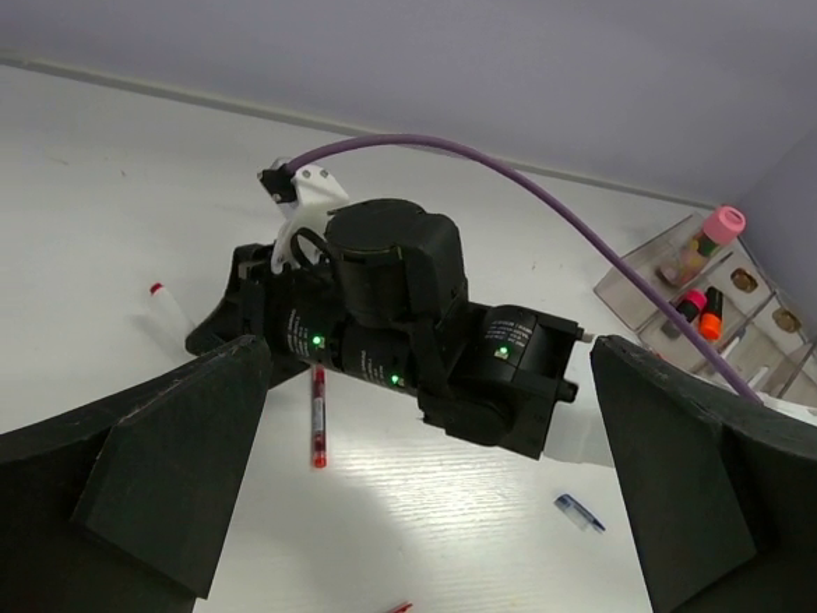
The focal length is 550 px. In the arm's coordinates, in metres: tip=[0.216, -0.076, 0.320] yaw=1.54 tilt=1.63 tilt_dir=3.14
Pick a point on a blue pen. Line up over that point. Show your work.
Blue pen: pixel (573, 508)
Going straight down, the gripper lands at: (278, 602)
Error right in the image ≈ 0.245 m
Error up in the image ≈ 0.096 m
Image right, in the arm's axes = (cos(yaw), sin(yaw)) = (cos(1.54), sin(1.54)) = (0.031, 1.000)
Image up, in the arm's axes = (-sin(yaw), cos(yaw)) = (-1.000, 0.031)
Move = error right × image right + error up × image up = 0.245 × (0.031, 1.000) + 0.096 × (-1.000, 0.031) = (-0.088, 0.248) m
New position = tip + move = (0.216, -0.076) + (-0.088, 0.248) = (0.128, 0.172) m
Distance to move = √((-0.088)² + 0.248²) = 0.263 m
Already lined up (within 0.02 m)? 0.263 ≥ 0.02, so no
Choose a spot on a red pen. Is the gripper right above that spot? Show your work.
Red pen: pixel (317, 386)
Going straight down, the gripper lands at: (278, 602)
Error right in the image ≈ -0.001 m
Error up in the image ≈ 0.165 m
Image right, in the arm's axes = (cos(yaw), sin(yaw)) = (cos(1.54), sin(1.54)) = (0.031, 1.000)
Image up, in the arm's axes = (-sin(yaw), cos(yaw)) = (-1.000, 0.031)
Move = error right × image right + error up × image up = -0.001 × (0.031, 1.000) + 0.165 × (-1.000, 0.031) = (-0.165, 0.004) m
New position = tip + move = (0.216, -0.076) + (-0.165, 0.004) = (0.051, -0.072) m
Distance to move = √((-0.165)² + 0.004²) = 0.165 m
Lined up (within 0.02 m)? 0.165 ≥ 0.02, so no
